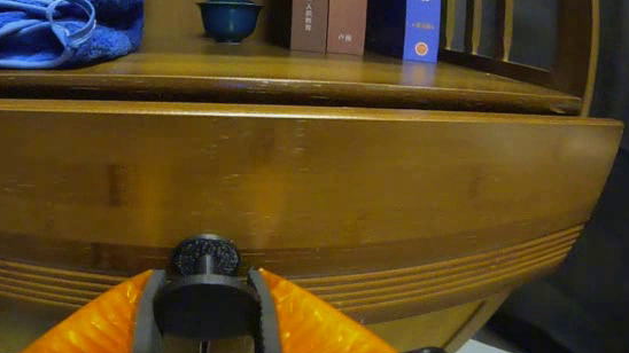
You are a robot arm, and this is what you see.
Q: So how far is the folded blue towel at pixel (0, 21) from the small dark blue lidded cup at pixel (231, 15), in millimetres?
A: 257 mm.
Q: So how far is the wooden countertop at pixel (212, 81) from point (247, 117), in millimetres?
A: 36 mm.
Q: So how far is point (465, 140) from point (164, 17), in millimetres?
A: 435 mm.
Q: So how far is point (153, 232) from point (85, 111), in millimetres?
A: 59 mm.
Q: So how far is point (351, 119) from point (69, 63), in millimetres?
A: 138 mm.
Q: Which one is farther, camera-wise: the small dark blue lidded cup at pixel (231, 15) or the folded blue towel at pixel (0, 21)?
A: The small dark blue lidded cup.
